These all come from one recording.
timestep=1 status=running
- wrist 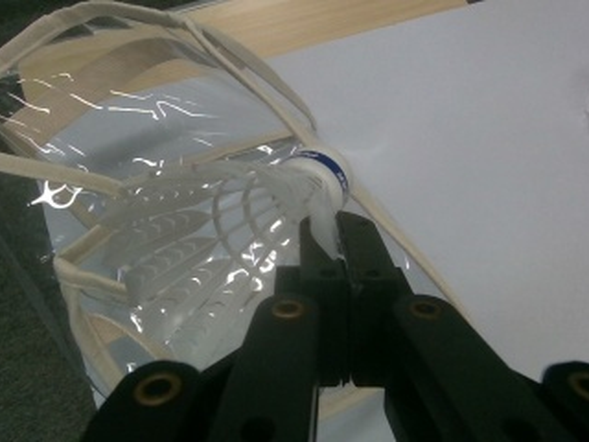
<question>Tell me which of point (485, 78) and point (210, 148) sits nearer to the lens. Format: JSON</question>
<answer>{"value": "point (210, 148)"}</answer>
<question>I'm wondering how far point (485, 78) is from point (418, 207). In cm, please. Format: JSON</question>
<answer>{"value_cm": 18.3}</answer>
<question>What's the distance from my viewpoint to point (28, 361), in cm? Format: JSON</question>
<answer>{"value_cm": 96.1}</answer>
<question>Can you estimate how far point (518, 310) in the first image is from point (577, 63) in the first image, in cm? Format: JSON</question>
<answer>{"value_cm": 31.3}</answer>
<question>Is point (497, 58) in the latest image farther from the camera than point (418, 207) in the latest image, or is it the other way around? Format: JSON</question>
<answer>{"value": "point (497, 58) in the latest image"}</answer>
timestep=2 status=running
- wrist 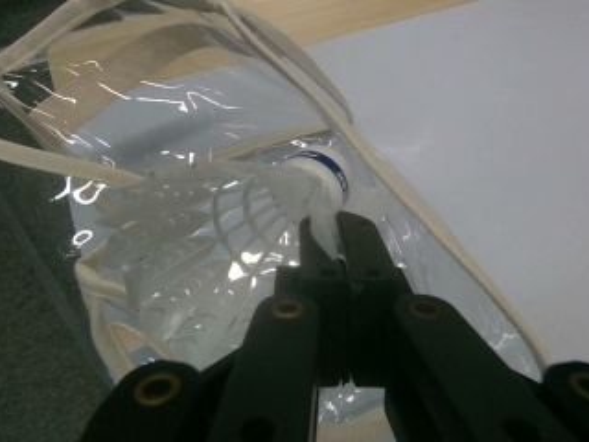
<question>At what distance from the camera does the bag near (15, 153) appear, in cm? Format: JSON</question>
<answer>{"value_cm": 20.4}</answer>
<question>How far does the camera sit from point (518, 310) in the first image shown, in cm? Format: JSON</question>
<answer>{"value_cm": 37.0}</answer>
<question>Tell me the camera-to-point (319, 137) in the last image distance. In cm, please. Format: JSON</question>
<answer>{"value_cm": 36.8}</answer>
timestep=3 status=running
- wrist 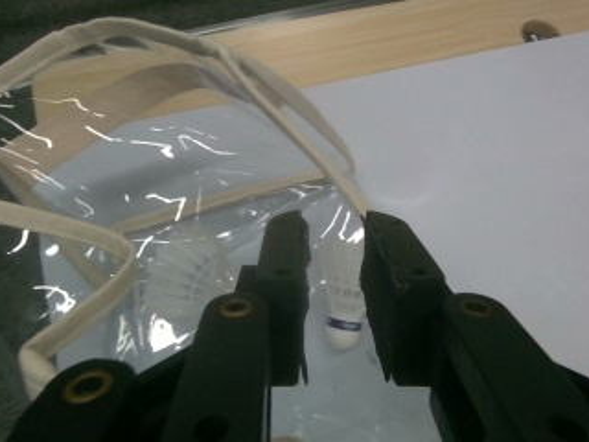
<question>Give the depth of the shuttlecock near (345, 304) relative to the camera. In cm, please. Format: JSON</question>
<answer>{"value_cm": 29.5}</answer>
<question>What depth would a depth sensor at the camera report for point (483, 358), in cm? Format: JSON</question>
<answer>{"value_cm": 6.1}</answer>
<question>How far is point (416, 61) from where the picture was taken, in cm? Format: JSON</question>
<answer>{"value_cm": 42.2}</answer>
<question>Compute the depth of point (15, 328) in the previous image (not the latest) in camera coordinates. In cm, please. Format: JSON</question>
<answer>{"value_cm": 98.7}</answer>
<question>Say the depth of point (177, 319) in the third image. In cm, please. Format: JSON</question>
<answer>{"value_cm": 30.2}</answer>
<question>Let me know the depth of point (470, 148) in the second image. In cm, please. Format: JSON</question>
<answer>{"value_cm": 38.0}</answer>
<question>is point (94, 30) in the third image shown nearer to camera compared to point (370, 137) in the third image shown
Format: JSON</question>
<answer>{"value": true}</answer>
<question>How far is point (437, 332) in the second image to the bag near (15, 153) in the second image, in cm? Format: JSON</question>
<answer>{"value_cm": 22.3}</answer>
